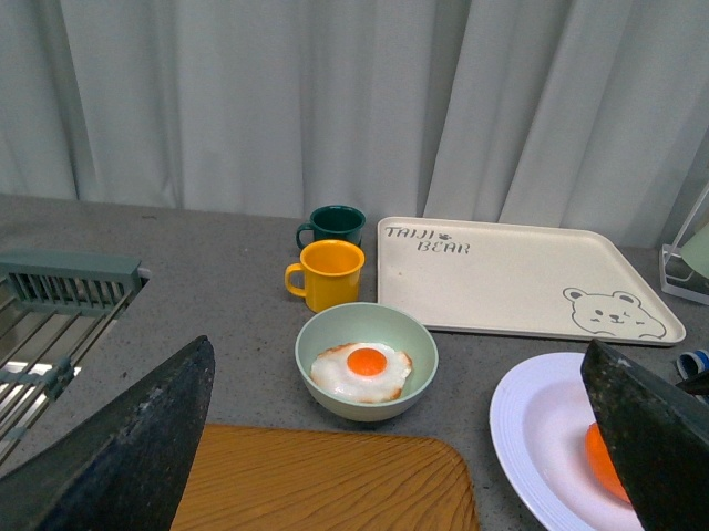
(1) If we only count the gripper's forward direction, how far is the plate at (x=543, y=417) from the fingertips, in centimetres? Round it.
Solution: 21 cm
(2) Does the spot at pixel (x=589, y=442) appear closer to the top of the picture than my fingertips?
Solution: no
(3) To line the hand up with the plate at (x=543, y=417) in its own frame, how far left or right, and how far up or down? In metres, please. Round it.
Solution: right 0.17 m, down 0.26 m
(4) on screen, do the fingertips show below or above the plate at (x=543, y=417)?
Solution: above
